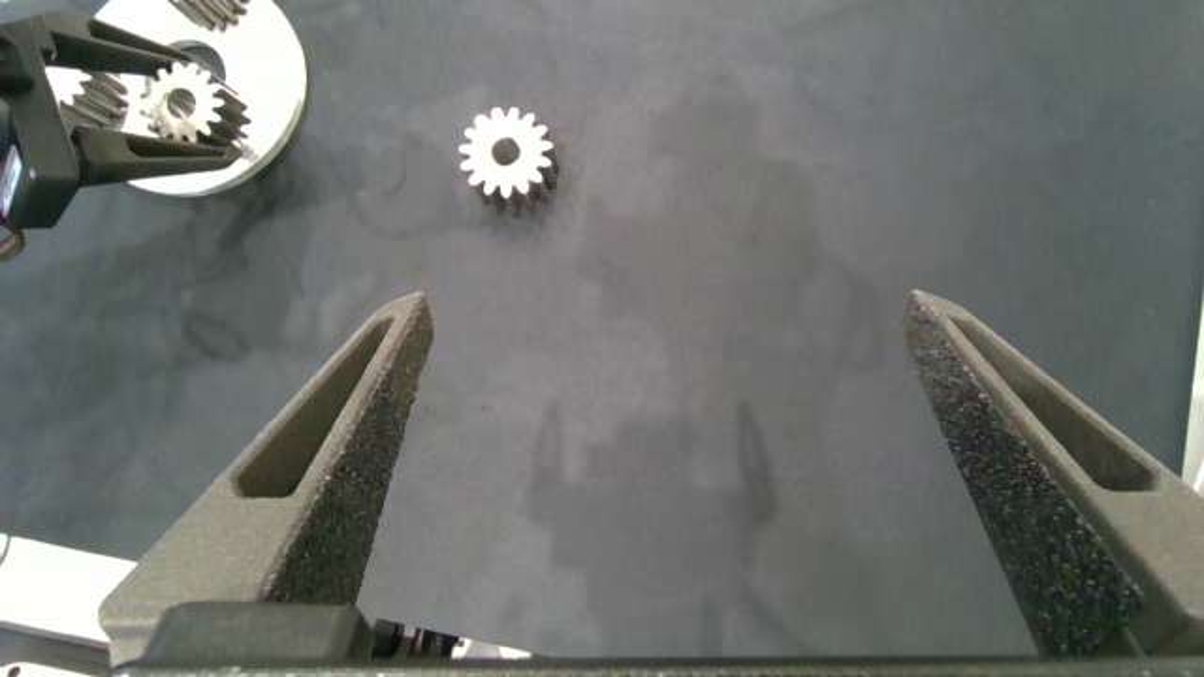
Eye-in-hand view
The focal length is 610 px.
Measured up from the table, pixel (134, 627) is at eleven inches.
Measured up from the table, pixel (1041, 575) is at ten inches.
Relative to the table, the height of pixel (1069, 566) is ten inches.
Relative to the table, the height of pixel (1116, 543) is ten inches.
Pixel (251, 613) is eleven inches above the table.
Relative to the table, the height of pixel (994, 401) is ten inches.
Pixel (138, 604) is eleven inches above the table.
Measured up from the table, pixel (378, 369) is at nine inches.
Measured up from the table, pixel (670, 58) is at zero inches.
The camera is thirteen inches above the table.
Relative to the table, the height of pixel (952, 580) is zero inches.
